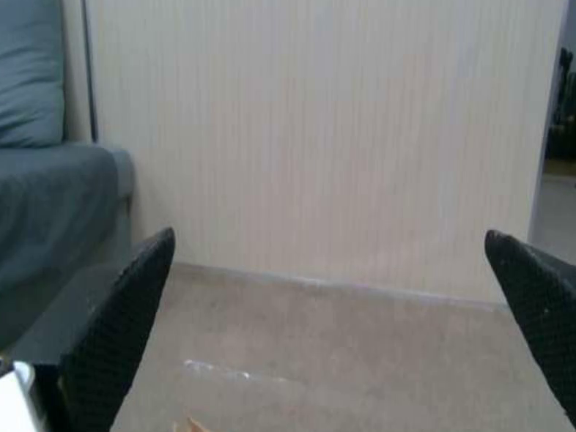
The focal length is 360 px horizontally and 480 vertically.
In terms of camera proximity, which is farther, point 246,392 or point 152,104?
point 152,104

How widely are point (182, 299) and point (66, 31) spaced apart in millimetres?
736

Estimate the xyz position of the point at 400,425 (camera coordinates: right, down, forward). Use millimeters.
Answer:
(215, 301, 665)

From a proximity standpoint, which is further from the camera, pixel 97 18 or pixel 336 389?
pixel 97 18

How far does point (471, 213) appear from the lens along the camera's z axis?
105.1cm

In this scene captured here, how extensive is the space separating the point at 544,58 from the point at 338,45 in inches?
21.71

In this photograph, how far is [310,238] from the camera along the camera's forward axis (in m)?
1.151

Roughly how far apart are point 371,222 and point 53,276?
34.06 inches

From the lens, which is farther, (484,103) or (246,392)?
(484,103)

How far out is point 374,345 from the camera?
2.923ft

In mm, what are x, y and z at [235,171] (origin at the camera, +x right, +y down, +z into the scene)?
(-166, -105, 1144)

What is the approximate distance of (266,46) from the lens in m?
1.045

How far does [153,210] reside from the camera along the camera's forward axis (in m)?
1.221

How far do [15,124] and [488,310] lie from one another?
56.64 inches

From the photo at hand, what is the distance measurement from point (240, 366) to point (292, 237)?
1.419ft

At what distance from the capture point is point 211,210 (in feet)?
3.892

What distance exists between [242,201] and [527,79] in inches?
34.03

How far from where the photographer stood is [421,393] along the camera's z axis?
0.750 meters

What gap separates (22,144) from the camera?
1.022 m

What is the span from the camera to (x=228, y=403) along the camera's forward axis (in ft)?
2.297

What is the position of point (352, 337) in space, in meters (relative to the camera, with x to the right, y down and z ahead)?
(0.170, 0.237, 0.918)
